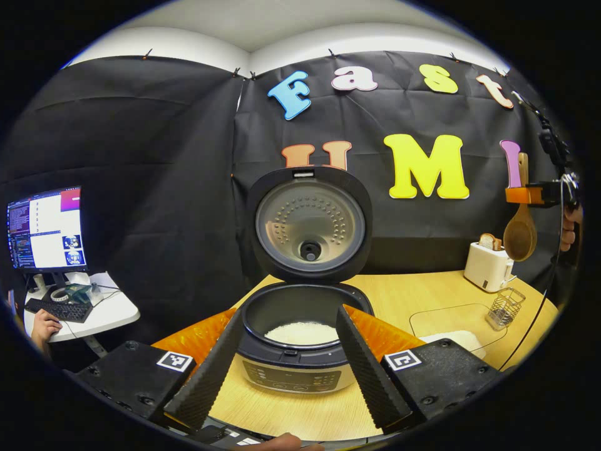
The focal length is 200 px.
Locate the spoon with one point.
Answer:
[520,235]

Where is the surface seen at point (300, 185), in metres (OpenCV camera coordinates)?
(0.000, -0.072, 0.313)

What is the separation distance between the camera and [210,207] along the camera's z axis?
2.882 feet

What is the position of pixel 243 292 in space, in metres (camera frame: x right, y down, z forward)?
(-0.308, 0.419, 1.000)

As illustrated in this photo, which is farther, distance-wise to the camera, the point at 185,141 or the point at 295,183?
the point at 185,141

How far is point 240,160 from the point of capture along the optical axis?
936 mm

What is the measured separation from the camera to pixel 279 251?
0.377 meters

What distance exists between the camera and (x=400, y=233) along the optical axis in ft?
2.334

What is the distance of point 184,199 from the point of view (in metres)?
0.778

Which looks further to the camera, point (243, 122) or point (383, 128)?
point (243, 122)

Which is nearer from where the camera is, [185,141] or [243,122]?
[185,141]

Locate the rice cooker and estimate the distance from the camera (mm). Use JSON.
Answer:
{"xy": [301, 338], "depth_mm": 305}

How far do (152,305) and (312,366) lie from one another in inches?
34.42

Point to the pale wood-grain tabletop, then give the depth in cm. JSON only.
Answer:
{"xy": [395, 301], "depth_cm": 52.3}

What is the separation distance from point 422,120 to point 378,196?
17.17 inches

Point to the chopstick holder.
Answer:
[504, 307]

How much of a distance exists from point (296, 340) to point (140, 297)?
0.775 m

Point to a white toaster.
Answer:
(489,266)

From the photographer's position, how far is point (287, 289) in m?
0.353

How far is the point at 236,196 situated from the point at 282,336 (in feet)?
2.686

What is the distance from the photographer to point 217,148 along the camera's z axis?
0.879 metres

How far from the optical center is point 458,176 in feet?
1.863
